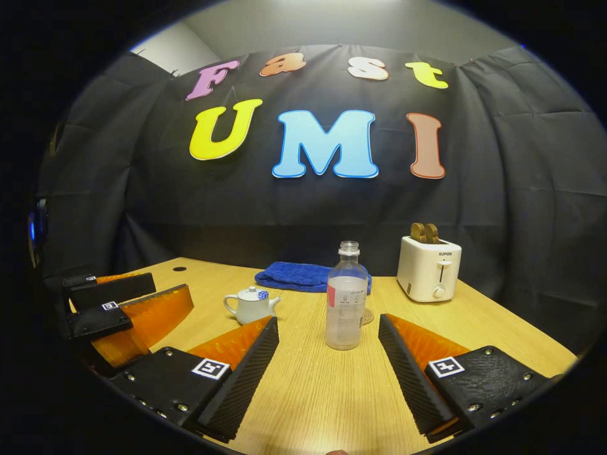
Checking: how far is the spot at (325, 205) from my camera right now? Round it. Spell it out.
sixty-four centimetres
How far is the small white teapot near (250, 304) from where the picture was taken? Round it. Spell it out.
thirty-two centimetres
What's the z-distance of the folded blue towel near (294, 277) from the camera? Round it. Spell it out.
fifty-four centimetres
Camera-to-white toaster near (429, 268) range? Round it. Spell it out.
thirty-eight centimetres
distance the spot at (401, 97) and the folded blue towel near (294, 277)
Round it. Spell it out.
eighty-eight centimetres
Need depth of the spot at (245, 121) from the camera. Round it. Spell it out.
sixty-five centimetres
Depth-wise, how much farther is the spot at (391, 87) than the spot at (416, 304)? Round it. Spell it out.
twenty centimetres
